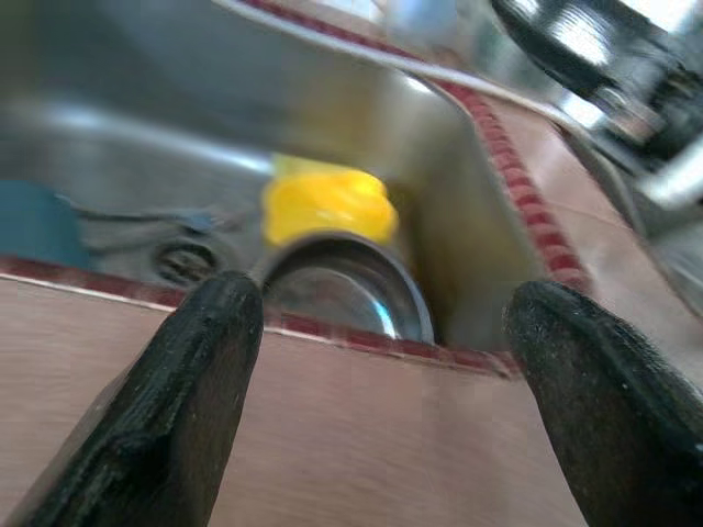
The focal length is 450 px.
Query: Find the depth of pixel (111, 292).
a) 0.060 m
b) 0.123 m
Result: b
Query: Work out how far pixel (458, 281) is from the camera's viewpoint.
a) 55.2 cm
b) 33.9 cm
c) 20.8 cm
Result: b
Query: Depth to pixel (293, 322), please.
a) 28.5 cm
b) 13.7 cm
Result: b
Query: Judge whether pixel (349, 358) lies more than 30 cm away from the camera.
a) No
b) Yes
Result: a
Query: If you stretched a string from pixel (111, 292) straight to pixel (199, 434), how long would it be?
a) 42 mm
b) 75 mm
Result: b
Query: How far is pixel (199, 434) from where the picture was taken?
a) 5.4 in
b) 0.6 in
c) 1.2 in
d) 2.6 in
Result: d
